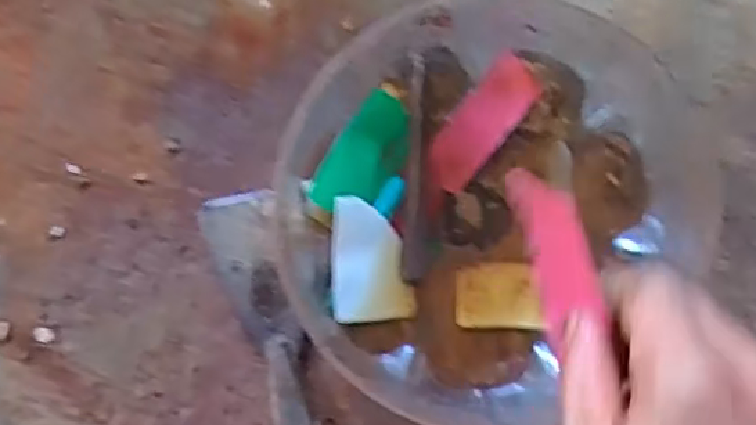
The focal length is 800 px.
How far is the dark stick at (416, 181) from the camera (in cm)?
52.0
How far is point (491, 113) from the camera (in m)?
0.52
